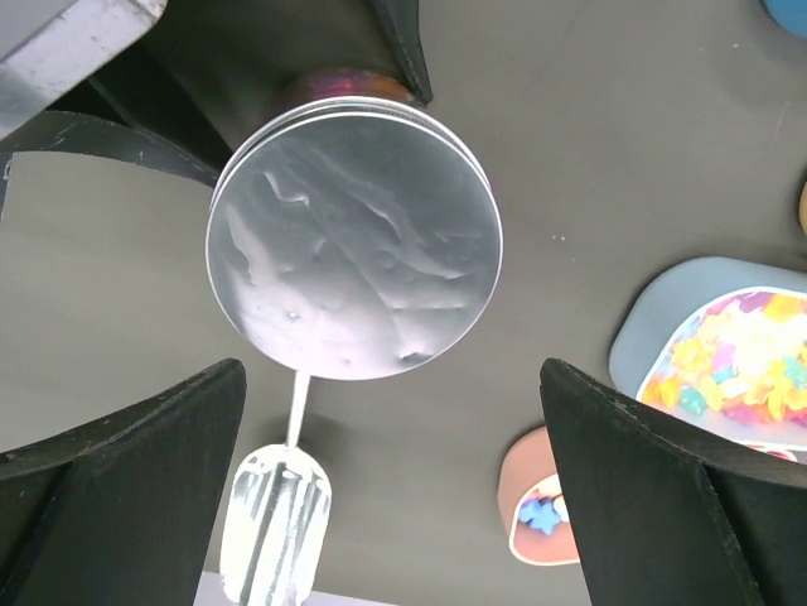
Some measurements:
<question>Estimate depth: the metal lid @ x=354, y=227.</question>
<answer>13.1 centimetres</answer>
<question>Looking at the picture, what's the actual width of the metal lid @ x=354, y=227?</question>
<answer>7.9 centimetres</answer>
